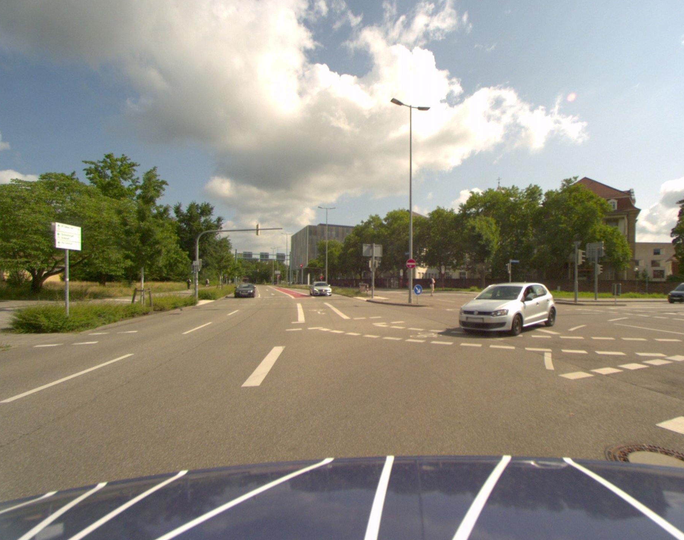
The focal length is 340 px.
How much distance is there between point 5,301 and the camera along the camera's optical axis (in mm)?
23259

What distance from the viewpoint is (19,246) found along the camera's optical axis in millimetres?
21241

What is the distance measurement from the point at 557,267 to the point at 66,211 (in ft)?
205

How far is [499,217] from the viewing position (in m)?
54.6

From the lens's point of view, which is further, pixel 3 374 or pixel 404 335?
pixel 404 335

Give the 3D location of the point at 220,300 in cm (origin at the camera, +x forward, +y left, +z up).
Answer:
(3076, 985, -266)

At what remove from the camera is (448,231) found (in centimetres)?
6903

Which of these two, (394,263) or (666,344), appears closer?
(666,344)

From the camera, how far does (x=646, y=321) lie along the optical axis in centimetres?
1122

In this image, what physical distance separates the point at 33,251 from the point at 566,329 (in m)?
26.8

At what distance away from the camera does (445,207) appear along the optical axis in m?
64.6

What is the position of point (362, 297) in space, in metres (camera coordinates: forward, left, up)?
(31.43, -2.11, -2.51)

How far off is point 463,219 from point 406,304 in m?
45.8

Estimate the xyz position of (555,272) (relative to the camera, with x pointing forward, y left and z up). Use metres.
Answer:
(55.34, -37.37, -0.37)

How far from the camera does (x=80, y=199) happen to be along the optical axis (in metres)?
23.5

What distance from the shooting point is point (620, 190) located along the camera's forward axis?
59.7 metres

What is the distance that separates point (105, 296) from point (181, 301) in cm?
1075

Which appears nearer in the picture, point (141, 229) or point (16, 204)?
point (141, 229)

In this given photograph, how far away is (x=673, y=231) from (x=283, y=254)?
8759 cm

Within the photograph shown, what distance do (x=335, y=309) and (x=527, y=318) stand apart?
12229mm

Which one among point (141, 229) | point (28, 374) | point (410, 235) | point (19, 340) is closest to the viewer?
point (28, 374)

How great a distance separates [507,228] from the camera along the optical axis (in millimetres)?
60379

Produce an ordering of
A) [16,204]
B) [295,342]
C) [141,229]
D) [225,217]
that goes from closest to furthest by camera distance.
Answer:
[295,342] < [141,229] < [16,204] < [225,217]
